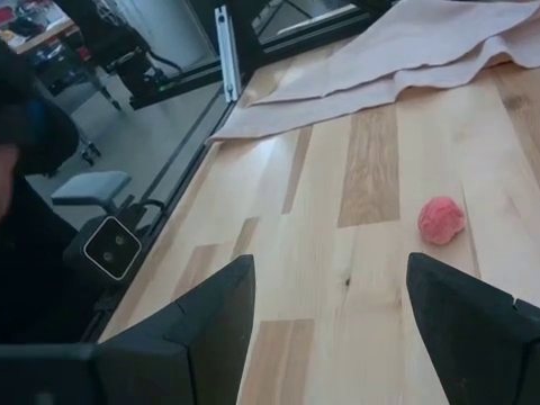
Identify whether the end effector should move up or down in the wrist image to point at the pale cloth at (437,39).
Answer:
up
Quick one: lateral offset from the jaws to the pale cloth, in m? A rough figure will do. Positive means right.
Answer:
+0.15
